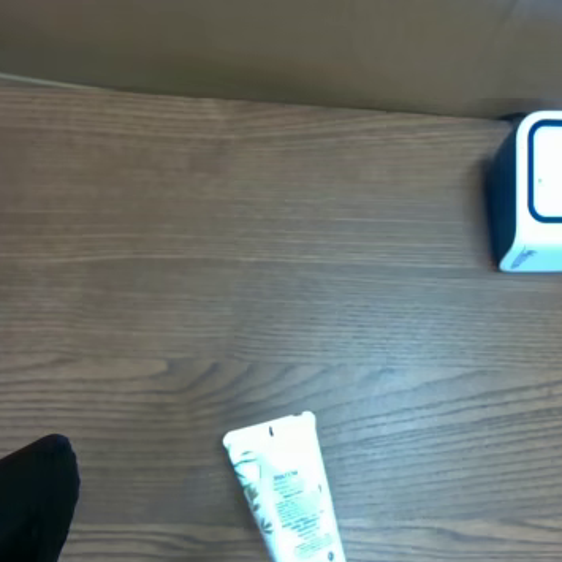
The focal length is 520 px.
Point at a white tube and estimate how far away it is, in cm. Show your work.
Pixel: (274, 450)
Edge pixels: (248, 505), (329, 488)
Apparent size = √((329 − 248)² + (505 − 488)²) = 83 px
True size ≈ 6.1 cm
Distance from the camera = focal length × true size / apparent size = 520 × 6.1 / 83 = 38.2 cm
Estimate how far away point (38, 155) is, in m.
0.460
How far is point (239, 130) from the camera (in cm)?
48.9
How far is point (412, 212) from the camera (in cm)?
48.3
